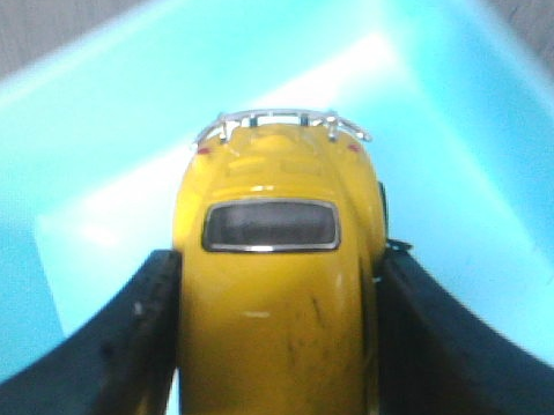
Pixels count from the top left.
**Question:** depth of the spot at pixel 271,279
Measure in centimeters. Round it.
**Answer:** 10 cm

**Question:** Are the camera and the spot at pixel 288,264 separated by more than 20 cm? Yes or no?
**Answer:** no

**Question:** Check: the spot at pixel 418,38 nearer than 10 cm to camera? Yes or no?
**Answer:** no

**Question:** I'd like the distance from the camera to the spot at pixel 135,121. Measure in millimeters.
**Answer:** 258 mm

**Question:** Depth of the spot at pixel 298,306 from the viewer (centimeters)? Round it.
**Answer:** 10 cm

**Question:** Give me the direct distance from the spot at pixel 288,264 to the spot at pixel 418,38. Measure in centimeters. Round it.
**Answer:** 17 cm

